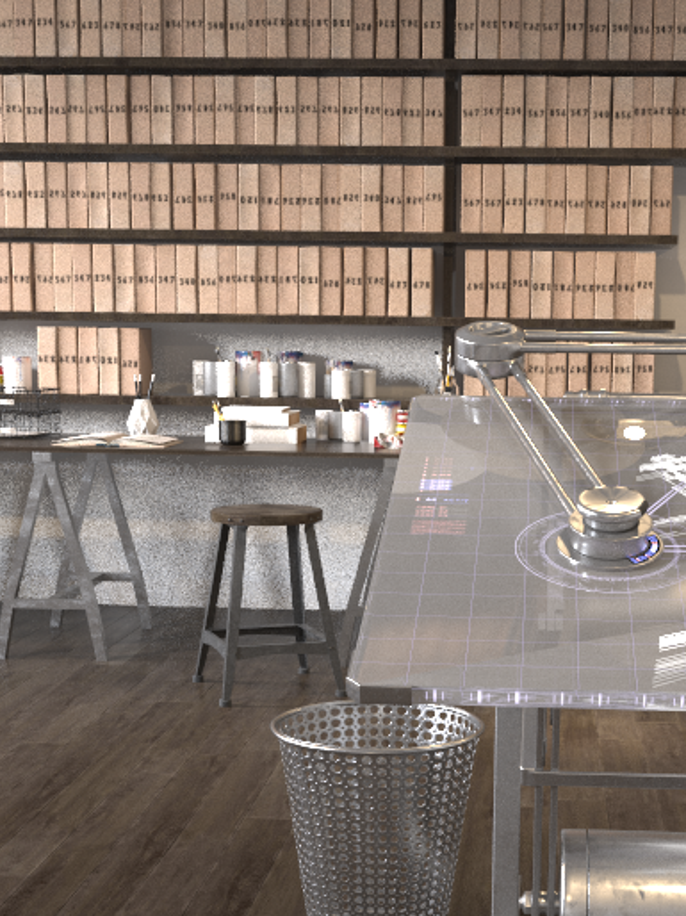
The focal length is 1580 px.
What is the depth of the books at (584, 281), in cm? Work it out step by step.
Edge pixels: (585, 250), (583, 320)
Physical span ≈ 23.4 cm
Span in the image = √((585 - 583)² + (320 - 250)²) = 70 px
Depth = focal length · physical span / span in the image = 1580 · 23.4 / 70 = 528.2 cm
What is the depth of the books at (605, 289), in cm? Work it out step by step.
Edge pixels: (606, 251), (603, 320)
Physical span ≈ 23.2 cm
Span in the image = √((606 - 603)² + (320 - 251)²) = 69 px
Depth = focal length · physical span / span in the image = 1580 · 23.2 / 69 = 531.2 cm
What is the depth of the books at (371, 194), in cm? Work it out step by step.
Edge pixels: (371, 164), (371, 231)
Physical span ≈ 22.4 cm
Span in the image = 231 - 164 = 67 px
Depth = focal length · physical span / span in the image = 1580 · 22.4 / 67 = 528.2 cm
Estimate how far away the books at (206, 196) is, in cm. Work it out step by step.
Edge pixels: (205, 162), (205, 230)
Physical span ≈ 22.7 cm
Span in the image = 230 - 162 = 68 px
Depth = focal length · physical span / span in the image = 1580 · 22.7 / 68 = 527.4 cm
